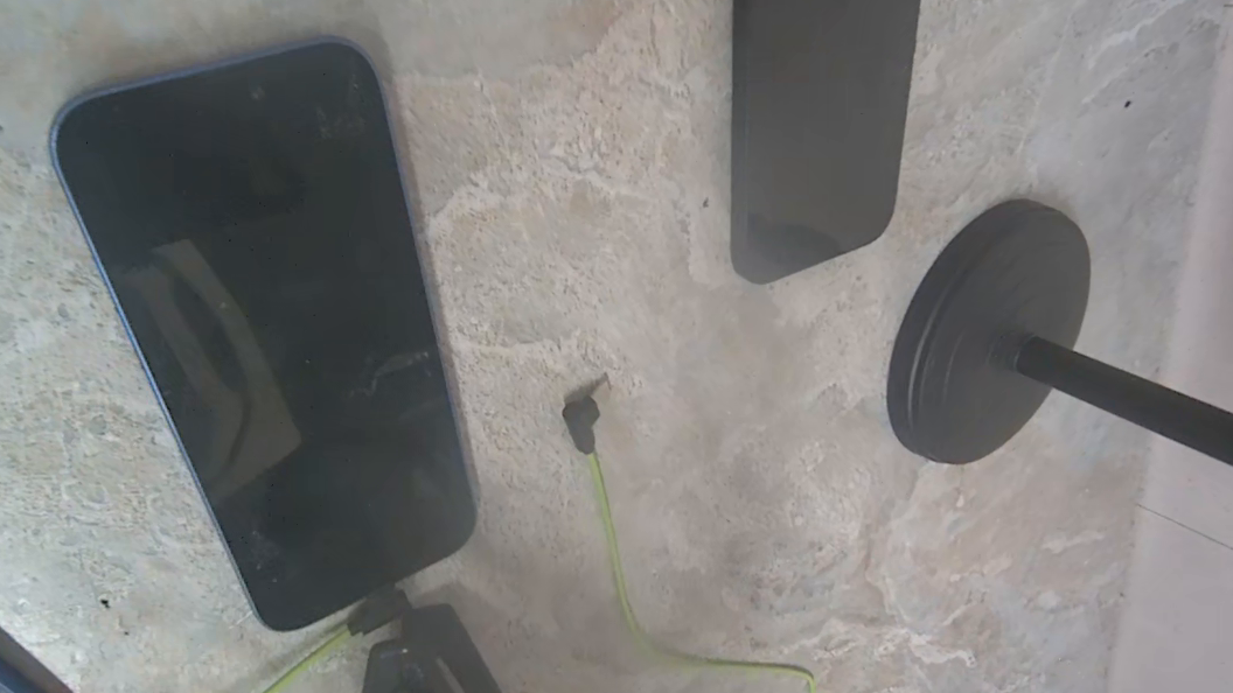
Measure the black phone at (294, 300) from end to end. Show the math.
True size ≈ 14.4 cm
Endpoints: (194, 70), (413, 571)
Size in pixels = sqrt((413 - 194)^2 + (571 - 70)^2) = 547 px
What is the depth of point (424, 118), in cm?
19.9
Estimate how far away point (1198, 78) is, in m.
0.361
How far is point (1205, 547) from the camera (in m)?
0.526
